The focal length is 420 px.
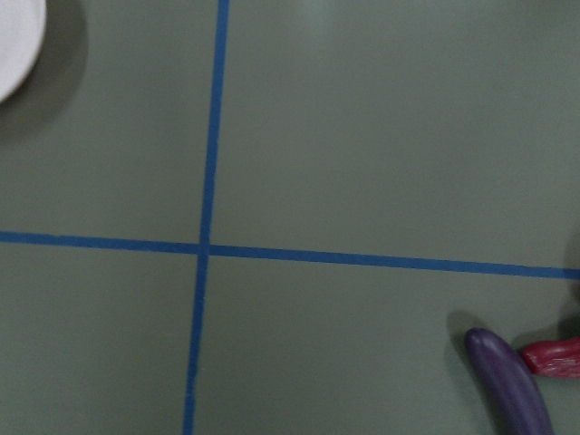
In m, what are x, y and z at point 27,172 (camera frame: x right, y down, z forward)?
(-0.238, -0.042, 0.380)

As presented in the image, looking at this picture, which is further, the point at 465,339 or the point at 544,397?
the point at 544,397

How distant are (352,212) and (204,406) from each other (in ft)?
0.744

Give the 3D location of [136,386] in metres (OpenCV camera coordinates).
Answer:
(-0.143, 0.155, 0.390)

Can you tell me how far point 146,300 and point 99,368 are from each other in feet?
0.254

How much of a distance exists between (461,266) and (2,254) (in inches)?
16.63

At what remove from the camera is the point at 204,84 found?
38.0cm

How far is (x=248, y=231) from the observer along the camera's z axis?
1.267ft

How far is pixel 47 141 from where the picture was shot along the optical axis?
379mm

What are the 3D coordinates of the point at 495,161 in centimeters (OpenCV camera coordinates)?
(18.9, -5.3, 38.7)

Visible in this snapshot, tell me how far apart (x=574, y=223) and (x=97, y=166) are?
44.3cm

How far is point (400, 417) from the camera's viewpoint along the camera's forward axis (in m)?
0.396

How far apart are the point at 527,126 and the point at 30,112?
0.453 metres

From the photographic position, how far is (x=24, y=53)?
369 millimetres

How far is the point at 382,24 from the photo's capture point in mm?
380

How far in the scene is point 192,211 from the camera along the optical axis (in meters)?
0.385

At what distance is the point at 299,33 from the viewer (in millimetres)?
380

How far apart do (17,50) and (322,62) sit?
0.270 m

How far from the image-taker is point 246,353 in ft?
1.281
